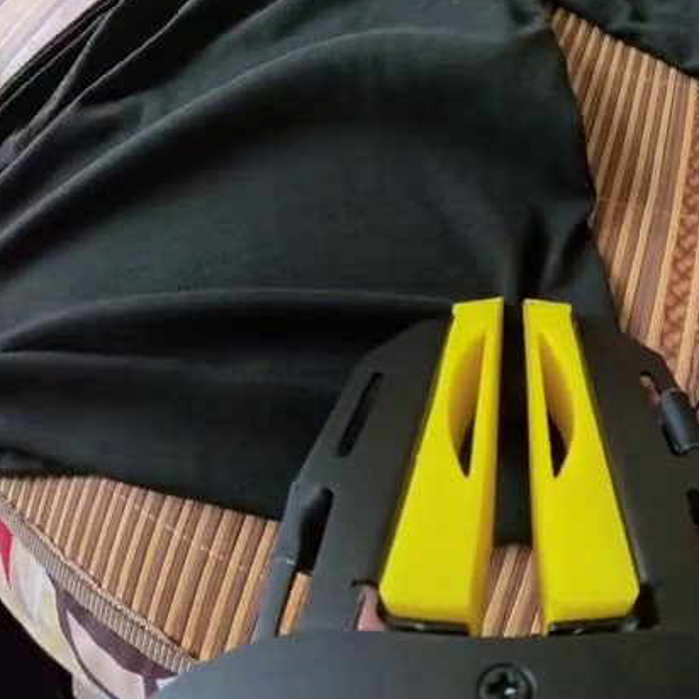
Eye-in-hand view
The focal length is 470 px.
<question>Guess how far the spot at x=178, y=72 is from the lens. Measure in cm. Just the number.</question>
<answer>31.4</answer>
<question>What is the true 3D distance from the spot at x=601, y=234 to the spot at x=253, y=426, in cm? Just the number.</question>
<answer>17.3</answer>
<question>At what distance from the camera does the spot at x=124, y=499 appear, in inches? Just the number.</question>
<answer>8.8</answer>
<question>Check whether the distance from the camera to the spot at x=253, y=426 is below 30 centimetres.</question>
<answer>yes</answer>
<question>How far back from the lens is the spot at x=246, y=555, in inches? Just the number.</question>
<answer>7.7</answer>
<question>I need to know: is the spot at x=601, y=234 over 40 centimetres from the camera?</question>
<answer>no</answer>
